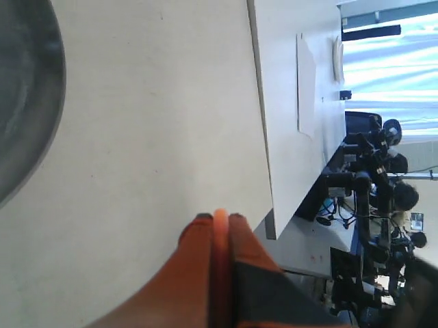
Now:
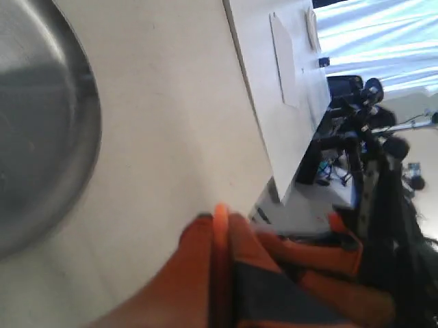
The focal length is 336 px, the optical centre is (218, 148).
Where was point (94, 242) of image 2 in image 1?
out of view
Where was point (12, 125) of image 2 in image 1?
out of view
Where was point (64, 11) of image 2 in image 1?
out of view
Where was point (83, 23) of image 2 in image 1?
out of view
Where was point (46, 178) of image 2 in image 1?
out of view
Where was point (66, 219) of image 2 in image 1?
out of view
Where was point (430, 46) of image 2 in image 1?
out of view
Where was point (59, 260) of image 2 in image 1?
out of view
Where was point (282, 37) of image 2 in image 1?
[305, 60]
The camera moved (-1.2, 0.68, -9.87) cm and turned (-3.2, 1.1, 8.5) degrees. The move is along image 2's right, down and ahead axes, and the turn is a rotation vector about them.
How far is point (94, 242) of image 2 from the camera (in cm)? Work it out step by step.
In image 1: out of view, so can't triangulate
Depth ≈ 31.2 cm
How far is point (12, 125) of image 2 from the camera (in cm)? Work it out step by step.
In image 1: out of view, so can't triangulate
Depth ≈ 27.8 cm
